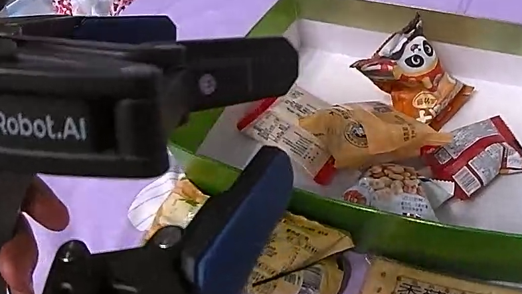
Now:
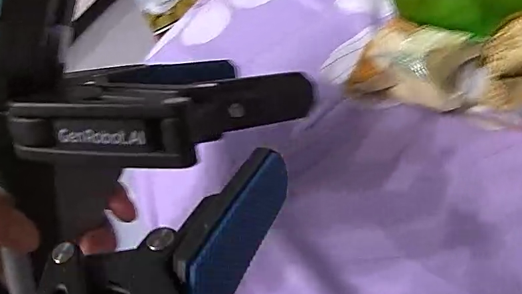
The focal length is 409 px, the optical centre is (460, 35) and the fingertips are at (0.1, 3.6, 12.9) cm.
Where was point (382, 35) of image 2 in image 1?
[173, 201]
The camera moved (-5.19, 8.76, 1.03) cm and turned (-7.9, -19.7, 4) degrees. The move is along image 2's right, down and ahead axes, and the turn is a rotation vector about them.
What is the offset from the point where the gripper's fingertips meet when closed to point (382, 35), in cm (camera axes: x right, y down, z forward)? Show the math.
In image 1: (173, 201)
Lens distortion: too large to triangulate
Depth: about 25.9 cm
Right of the camera = (x - centre x) * depth / focal length = (382 - 460) * 25.9 / 409 = -4.9 cm
Down from the camera = (y - centre y) * depth / focal length = (35 - 35) * 25.9 / 409 = 0.0 cm
From the fingertips = (right, down, depth) - fingertips = (-4.9, 0.0, 25.9) - (0.1, 3.6, 12.9) = (-5.0, -3.6, 13.0) cm
Between the fingers? no
